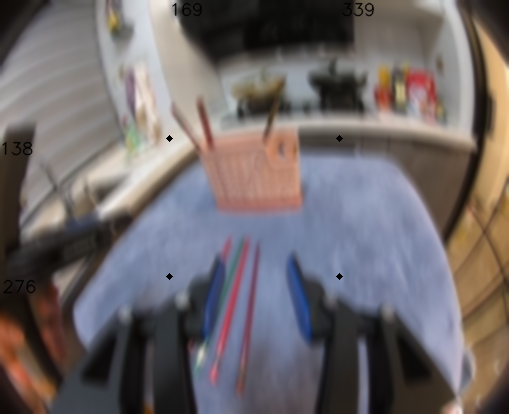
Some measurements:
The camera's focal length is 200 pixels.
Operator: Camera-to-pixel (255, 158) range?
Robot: 13.2 inches
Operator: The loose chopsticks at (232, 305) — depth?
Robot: 10.0 inches
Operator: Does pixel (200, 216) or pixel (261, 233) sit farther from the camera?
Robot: Pixel (200, 216)
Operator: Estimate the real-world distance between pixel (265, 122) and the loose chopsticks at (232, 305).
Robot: 29.4 inches
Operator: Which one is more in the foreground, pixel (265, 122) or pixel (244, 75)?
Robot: Pixel (265, 122)
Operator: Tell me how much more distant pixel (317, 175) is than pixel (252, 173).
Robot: 4.7 inches
